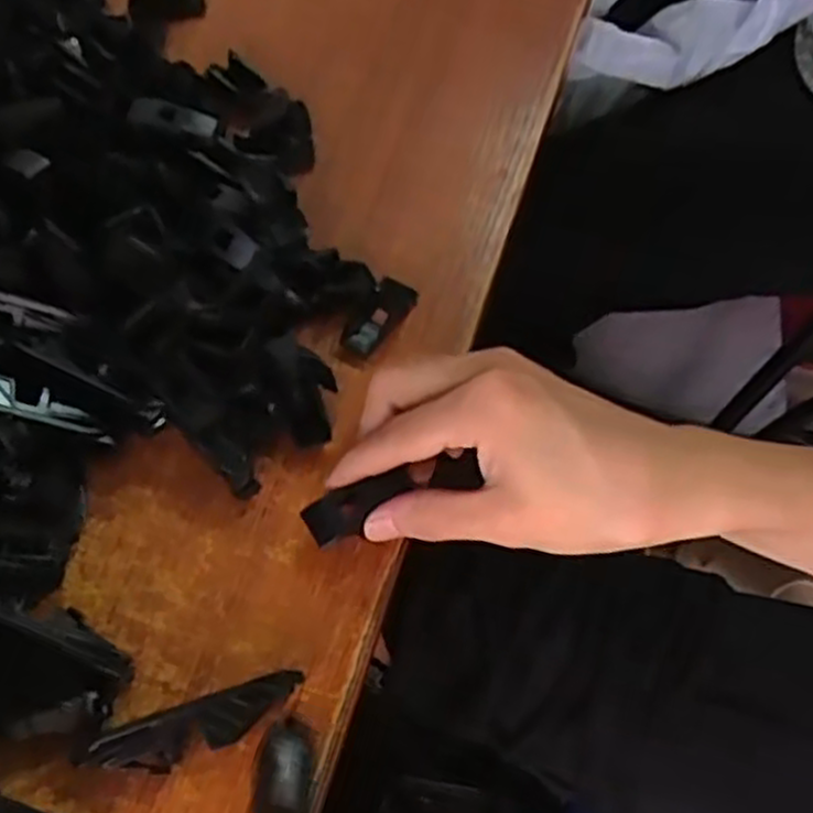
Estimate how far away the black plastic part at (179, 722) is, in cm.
29.7
